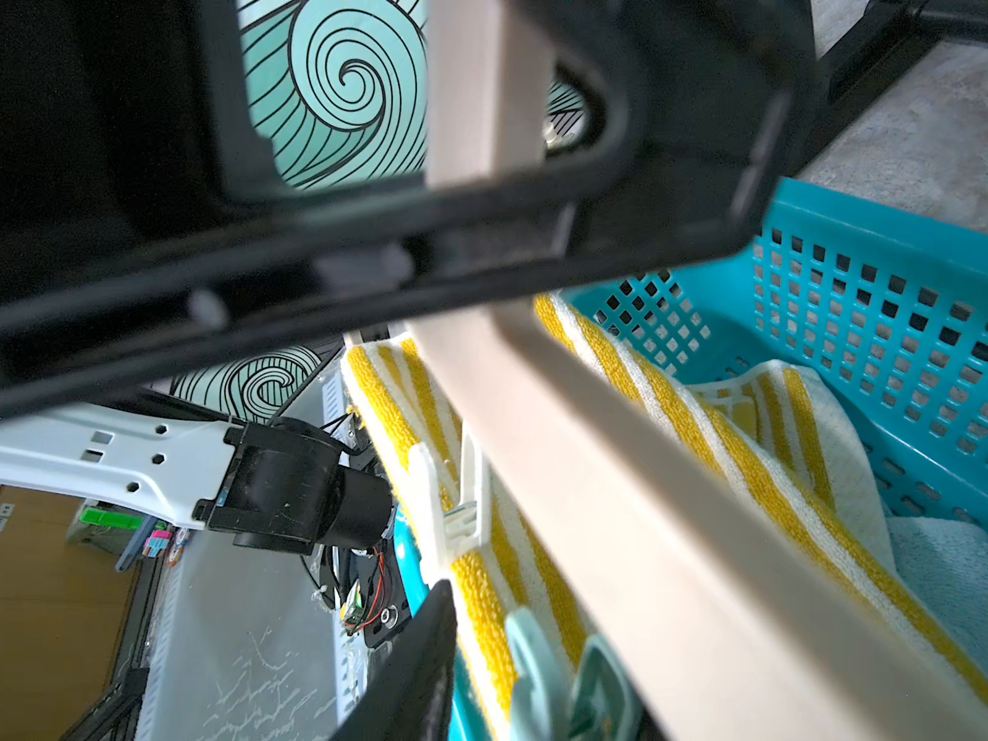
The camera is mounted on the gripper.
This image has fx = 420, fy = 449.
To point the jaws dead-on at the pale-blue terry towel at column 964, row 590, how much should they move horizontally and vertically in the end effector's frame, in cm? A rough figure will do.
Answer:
right: 16, then down: 5
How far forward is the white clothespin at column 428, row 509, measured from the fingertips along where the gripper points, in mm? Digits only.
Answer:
20
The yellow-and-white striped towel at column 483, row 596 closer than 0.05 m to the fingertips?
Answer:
Yes
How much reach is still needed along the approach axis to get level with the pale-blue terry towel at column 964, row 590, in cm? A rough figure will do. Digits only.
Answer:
4
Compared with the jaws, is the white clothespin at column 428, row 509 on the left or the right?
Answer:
left
